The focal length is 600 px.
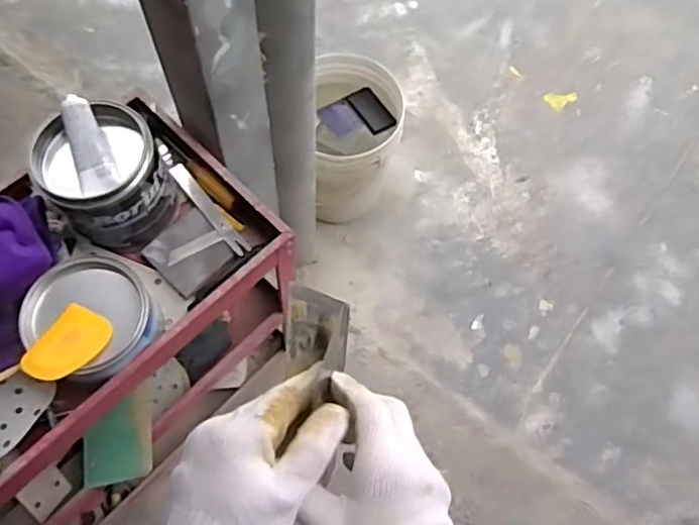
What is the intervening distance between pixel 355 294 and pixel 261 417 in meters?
1.230

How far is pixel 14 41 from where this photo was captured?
6.244ft

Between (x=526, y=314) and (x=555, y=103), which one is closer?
(x=526, y=314)

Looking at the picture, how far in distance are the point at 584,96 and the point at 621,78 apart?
0.491 feet

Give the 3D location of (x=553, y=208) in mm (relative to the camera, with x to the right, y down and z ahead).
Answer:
(579, -153, 1716)

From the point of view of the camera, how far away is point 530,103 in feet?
6.072

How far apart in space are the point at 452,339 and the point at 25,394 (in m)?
1.039

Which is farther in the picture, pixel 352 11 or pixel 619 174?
pixel 352 11

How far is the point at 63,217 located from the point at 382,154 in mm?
744

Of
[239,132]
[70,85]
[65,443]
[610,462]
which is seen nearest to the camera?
[65,443]

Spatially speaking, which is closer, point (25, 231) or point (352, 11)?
point (25, 231)

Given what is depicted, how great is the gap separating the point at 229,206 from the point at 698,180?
1.450m

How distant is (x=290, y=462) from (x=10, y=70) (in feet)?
6.070

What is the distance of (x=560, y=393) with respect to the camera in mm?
1510

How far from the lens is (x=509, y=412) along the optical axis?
4.909 ft

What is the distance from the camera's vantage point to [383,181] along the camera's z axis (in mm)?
1746

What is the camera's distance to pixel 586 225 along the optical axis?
5.561 feet

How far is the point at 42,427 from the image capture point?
2.396 feet

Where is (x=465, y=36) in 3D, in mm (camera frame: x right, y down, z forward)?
(373, -725, 1944)

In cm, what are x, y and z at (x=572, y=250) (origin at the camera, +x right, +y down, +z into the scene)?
(61.4, -3.2, 166.5)

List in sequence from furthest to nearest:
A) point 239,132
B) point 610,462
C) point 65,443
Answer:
1. point 610,462
2. point 239,132
3. point 65,443

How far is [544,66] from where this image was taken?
1.902m

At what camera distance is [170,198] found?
87.4 centimetres
